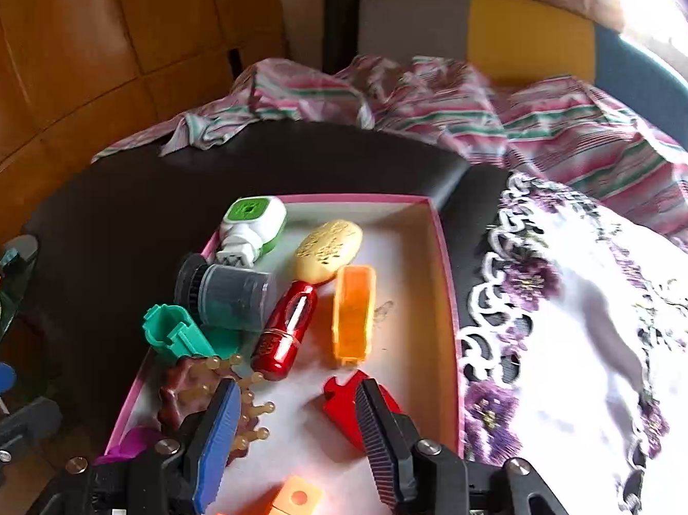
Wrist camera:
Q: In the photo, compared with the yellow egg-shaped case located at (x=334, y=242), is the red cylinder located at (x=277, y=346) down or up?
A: down
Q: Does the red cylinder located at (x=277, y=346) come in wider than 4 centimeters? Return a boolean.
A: false
